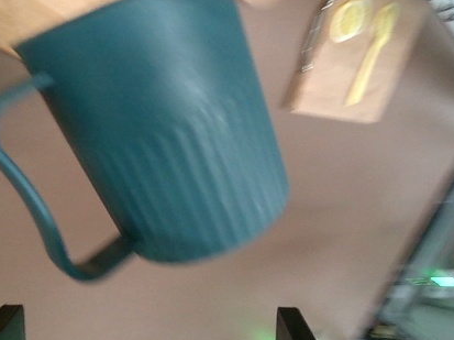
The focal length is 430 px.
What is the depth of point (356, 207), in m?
1.094
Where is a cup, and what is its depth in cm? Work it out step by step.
Location: (165, 127)
Edges: (82, 15), (184, 262)
Apparent size = √((184 − 82)² + (262 − 15)²) = 267 px
True size ≈ 9.5 cm
Depth = focal length × true size ÷ apparent size = 430 × 9.5 ÷ 267 = 15.3 cm
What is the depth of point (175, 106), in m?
0.140
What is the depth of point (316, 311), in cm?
125.3
